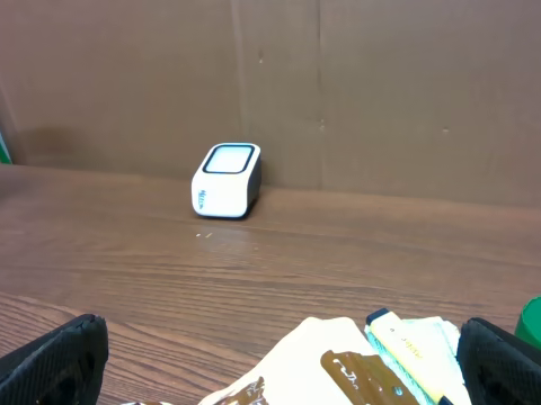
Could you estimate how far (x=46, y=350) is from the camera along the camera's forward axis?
0.07 meters

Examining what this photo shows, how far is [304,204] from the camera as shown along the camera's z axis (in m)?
0.61

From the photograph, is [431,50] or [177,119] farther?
[177,119]

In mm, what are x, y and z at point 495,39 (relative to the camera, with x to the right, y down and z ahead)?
(297, -215, 465)

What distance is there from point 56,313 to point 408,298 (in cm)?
37.5

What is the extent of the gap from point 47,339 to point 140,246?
0.46m

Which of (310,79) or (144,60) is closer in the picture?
(310,79)

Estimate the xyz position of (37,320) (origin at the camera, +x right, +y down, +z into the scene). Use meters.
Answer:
(-0.243, 0.123, 0.390)

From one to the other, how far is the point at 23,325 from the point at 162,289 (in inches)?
5.51

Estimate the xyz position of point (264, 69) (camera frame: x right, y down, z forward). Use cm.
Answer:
(-1.0, -22.1, 60.4)

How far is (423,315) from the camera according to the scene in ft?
1.17

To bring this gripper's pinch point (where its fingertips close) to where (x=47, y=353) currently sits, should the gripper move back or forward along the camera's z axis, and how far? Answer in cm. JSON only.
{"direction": "back", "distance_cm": 2.0}

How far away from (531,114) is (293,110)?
34.6 cm

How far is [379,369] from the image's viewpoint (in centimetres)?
27.2

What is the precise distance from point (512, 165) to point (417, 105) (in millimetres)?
164

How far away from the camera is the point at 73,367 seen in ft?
0.27

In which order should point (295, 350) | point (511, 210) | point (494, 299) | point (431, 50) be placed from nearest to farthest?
point (295, 350) → point (494, 299) → point (431, 50) → point (511, 210)

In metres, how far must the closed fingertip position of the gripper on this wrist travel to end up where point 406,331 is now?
0.23

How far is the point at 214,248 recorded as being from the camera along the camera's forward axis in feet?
1.64

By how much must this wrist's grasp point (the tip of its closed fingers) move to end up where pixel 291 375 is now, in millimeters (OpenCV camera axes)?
(11, 88, 164)

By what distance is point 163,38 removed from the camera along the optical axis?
654 millimetres

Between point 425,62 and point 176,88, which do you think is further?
point 176,88

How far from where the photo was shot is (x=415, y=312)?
0.36 m

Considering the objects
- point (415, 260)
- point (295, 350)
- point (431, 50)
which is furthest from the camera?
point (431, 50)

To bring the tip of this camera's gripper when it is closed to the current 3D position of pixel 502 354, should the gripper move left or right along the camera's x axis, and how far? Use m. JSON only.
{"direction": "right", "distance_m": 0.045}

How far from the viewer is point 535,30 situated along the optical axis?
44.5 centimetres

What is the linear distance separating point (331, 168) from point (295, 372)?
16.64 inches
